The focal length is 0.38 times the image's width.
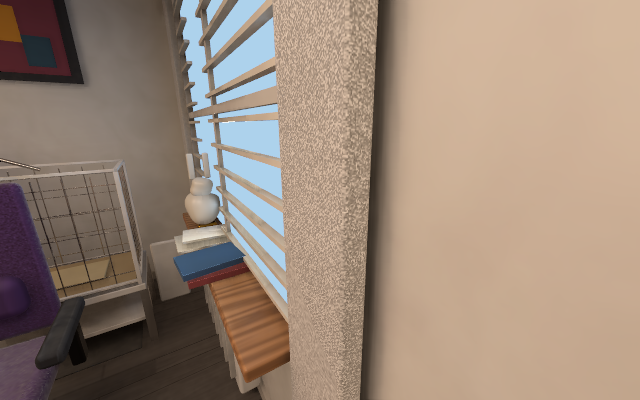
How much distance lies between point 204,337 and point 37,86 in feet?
7.475

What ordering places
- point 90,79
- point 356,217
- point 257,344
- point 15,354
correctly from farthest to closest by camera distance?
point 90,79 > point 15,354 > point 257,344 > point 356,217

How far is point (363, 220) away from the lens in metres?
0.438

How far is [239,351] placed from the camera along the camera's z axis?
775 millimetres

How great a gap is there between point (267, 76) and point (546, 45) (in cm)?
67.9

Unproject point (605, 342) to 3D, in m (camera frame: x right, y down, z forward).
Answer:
(0.272, 0.136, 0.249)

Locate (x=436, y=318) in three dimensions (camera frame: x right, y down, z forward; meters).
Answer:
(0.184, 0.187, 0.411)

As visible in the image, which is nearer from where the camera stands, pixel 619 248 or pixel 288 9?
pixel 619 248

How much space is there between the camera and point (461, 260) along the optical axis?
36.0 cm

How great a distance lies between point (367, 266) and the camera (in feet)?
1.765

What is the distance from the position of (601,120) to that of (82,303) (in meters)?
1.789

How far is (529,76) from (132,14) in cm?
295.6

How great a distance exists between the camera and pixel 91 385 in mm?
1599

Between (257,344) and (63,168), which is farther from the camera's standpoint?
(63,168)

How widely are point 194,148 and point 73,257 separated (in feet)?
4.938

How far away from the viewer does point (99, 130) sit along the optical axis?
87.55 inches

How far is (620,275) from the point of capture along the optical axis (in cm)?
23.4

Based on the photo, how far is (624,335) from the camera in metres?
0.238

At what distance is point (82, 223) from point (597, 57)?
3148 millimetres

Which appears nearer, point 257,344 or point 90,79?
point 257,344

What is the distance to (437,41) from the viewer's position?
341mm

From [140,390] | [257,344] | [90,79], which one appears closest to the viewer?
[257,344]

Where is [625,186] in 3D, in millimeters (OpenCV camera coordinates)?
(261, -12, 223)
